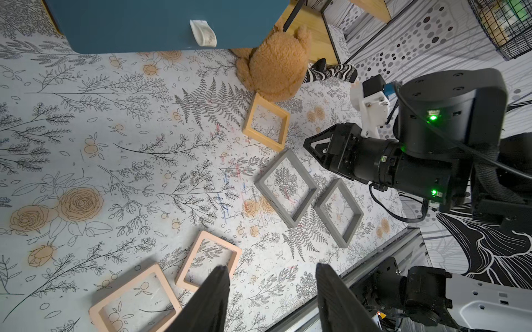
Side offset from my fingertips to the pinkish box @ x=208, y=262?
[a] right: 9.1 centimetres
[b] left: 9.1 centimetres
[b] left: 9.1 centimetres
I need the approach-axis distance from the fingertips to the pinkish box @ x=208, y=262.
[a] 12.7 centimetres
[b] 24.7 centimetres
[a] 12.7 centimetres
